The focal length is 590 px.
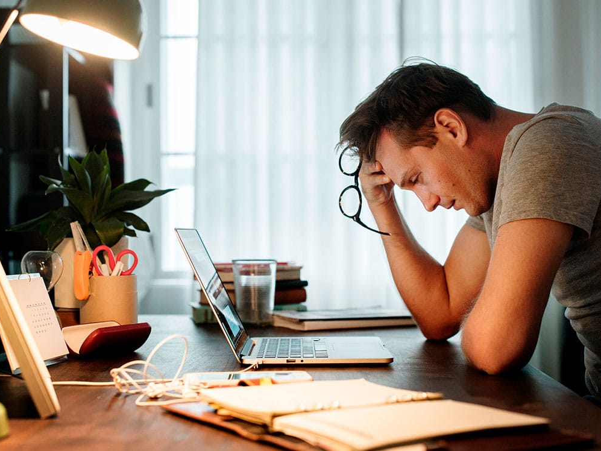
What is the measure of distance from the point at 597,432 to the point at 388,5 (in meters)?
2.76

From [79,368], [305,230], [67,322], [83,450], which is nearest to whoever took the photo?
[83,450]

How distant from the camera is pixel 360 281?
296 cm

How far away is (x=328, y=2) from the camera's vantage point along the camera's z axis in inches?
118

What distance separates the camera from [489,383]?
2.87 ft

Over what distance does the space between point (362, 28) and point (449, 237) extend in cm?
115

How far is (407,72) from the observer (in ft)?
4.35

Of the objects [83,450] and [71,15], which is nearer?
[83,450]

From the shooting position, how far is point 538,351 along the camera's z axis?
2.95 meters

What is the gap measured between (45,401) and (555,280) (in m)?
1.03

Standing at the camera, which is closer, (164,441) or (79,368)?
(164,441)

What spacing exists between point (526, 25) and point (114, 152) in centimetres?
214

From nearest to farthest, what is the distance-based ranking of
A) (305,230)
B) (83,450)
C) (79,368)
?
(83,450), (79,368), (305,230)

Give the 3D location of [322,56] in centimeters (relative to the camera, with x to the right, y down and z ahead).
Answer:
(11, -86, 301)

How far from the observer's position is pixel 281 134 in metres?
2.98

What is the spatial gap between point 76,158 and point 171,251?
71 centimetres

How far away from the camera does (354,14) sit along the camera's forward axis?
3011mm

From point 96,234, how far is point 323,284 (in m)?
1.73

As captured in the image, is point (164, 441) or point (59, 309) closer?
point (164, 441)

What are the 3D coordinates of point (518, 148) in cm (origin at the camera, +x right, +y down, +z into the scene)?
(39, -14, 106)

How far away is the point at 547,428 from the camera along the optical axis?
0.58m

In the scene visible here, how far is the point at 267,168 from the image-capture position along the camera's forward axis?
9.69ft

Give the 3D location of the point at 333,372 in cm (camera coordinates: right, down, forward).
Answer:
(5, 23, 93)
